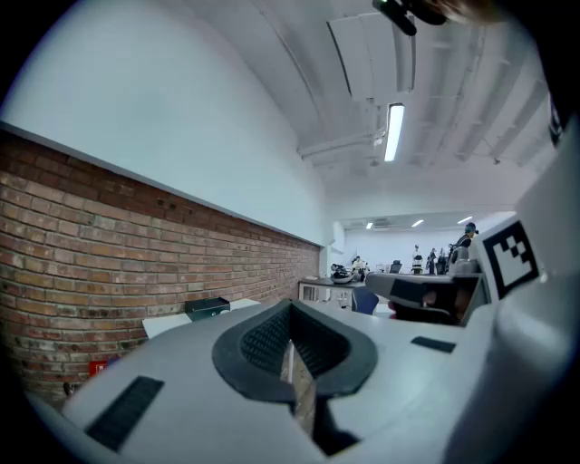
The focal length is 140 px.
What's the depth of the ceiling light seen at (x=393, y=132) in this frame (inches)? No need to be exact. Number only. 60
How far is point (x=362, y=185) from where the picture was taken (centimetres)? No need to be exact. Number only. 338
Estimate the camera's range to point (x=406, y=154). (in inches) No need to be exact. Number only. 91
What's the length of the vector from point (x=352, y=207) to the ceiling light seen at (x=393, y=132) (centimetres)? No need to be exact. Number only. 208
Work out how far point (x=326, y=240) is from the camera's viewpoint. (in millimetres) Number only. 3451
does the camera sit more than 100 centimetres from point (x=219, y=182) No
